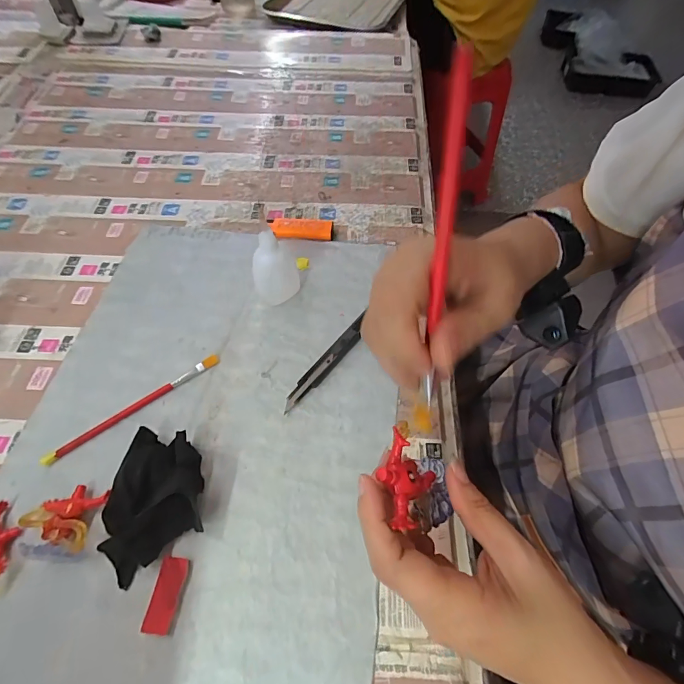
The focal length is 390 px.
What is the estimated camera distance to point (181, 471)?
27.7 centimetres

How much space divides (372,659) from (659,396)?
0.764 feet

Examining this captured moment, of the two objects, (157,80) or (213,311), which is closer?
(213,311)

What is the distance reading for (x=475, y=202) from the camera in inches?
58.25

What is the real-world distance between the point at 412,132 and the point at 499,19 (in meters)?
0.76

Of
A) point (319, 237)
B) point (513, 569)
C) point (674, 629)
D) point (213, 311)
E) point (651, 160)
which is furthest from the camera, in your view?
point (319, 237)

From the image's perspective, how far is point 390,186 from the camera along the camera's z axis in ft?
1.59

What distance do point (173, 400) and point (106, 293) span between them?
0.15m

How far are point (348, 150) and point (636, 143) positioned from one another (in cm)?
34.6

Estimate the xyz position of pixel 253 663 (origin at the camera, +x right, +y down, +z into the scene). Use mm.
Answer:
(-55, 200, 241)

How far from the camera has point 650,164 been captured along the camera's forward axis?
0.25m

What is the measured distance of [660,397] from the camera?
215 millimetres

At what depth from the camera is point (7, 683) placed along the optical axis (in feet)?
0.79

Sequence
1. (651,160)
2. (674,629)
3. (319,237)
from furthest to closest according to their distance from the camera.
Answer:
1. (319,237)
2. (651,160)
3. (674,629)

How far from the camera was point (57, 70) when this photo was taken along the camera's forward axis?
623 mm

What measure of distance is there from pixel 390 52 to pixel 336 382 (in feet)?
2.00

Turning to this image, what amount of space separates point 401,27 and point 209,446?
0.81 m

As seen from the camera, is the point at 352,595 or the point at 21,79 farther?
the point at 21,79

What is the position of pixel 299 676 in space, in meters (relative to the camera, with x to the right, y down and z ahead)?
(-0.026, 0.206, 0.239)

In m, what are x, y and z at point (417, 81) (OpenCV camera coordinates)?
(0.118, -0.406, 0.604)

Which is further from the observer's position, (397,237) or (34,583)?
(397,237)

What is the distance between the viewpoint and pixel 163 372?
355mm

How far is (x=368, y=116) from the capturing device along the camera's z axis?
1.842ft
